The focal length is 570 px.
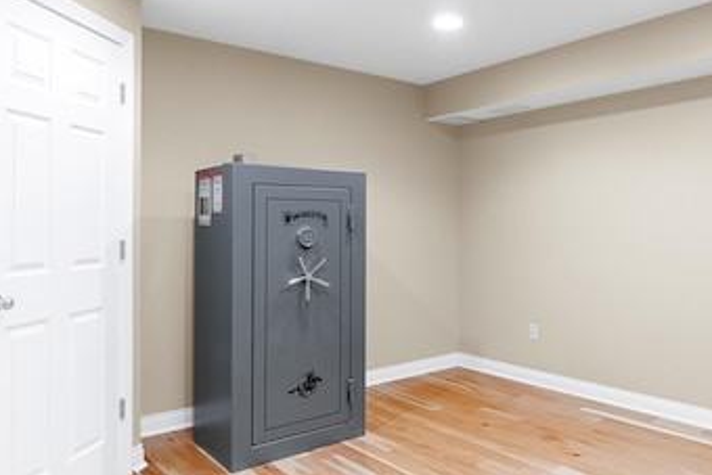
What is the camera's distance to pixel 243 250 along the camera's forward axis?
328 cm

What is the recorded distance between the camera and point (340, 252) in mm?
3613

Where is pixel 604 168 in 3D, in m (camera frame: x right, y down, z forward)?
(1.85, -0.51, 3.96)

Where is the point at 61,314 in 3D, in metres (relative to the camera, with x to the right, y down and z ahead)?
(-1.25, 0.33, 2.83)

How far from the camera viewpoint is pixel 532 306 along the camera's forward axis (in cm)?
455

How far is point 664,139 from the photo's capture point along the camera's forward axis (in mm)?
3537

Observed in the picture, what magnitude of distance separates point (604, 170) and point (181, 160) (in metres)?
2.94

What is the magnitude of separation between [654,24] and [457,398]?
2.93 m

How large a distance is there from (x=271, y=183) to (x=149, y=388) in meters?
1.57

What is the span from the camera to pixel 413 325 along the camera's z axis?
502 cm

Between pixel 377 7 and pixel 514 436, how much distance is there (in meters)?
2.70

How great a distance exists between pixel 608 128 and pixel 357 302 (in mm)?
2202

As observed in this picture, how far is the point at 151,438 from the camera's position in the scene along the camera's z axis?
12.6 feet

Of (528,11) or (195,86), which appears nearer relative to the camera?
(528,11)

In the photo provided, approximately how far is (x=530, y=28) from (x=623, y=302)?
2009 mm

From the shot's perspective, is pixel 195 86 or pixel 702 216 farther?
pixel 195 86

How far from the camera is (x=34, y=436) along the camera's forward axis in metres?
2.67

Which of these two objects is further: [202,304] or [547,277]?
[547,277]

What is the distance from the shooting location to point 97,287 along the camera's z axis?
304 centimetres

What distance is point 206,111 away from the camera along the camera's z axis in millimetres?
4094

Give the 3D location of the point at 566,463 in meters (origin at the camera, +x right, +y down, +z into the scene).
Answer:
(1.16, 1.23, 2.99)
